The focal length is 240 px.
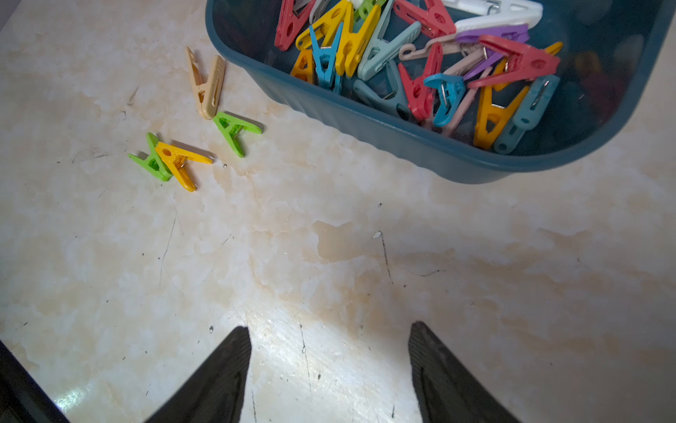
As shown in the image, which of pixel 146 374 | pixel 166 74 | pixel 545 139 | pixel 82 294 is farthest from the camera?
pixel 166 74

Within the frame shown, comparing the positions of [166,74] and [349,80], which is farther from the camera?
[166,74]

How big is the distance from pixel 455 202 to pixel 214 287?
0.196m

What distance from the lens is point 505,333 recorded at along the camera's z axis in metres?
0.149

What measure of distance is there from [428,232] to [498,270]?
0.159 feet

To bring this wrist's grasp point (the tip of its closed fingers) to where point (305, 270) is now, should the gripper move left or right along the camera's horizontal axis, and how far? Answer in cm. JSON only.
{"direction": "left", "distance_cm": 2.0}

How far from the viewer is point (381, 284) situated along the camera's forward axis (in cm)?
16.9

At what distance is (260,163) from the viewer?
207mm

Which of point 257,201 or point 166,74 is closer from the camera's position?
point 257,201

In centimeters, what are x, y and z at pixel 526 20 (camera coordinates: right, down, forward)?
(14.4, -12.7, 17.4)

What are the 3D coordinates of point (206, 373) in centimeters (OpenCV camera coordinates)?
(-3.7, 4.6, 7.0)

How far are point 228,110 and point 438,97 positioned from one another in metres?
0.184

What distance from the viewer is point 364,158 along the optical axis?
0.190 metres

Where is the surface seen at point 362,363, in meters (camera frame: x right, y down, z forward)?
(0.022, 0.099, 0.161)

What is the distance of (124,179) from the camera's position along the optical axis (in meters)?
0.232

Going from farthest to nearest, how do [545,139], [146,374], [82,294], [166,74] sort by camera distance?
1. [166,74]
2. [82,294]
3. [146,374]
4. [545,139]

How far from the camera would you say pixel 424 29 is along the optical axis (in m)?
0.193

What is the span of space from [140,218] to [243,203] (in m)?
0.105

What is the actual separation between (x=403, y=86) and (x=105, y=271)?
297 mm

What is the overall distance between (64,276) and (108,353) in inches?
3.45

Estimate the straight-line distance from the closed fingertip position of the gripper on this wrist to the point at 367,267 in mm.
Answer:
82

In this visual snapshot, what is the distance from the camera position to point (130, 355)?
0.639 ft

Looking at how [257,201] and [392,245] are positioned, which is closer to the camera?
[392,245]

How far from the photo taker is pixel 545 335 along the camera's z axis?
0.145m

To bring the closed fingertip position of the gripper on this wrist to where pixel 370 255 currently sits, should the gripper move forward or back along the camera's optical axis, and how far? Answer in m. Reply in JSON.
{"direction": "forward", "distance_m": 0.079}

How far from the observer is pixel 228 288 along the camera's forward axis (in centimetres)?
19.0

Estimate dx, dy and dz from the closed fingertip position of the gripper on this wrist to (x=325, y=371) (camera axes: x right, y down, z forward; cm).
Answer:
(-0.4, 5.6, 6.9)
